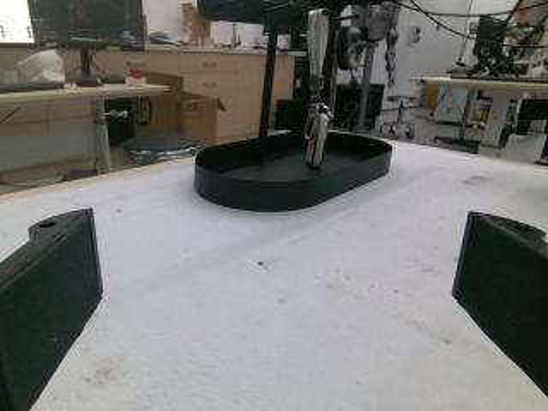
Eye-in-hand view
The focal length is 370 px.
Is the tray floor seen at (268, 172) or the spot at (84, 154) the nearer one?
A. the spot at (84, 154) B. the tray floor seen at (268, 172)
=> B.
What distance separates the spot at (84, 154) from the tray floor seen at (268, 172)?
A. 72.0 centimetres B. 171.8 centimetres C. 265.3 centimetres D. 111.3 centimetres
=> B.
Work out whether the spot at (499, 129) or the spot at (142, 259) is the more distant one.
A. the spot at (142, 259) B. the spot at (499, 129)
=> B.
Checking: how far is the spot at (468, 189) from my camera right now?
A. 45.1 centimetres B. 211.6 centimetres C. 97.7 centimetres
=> A.
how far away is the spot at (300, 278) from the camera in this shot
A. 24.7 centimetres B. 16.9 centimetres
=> A.
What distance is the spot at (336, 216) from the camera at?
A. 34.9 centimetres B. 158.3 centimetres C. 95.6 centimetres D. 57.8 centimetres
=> A.
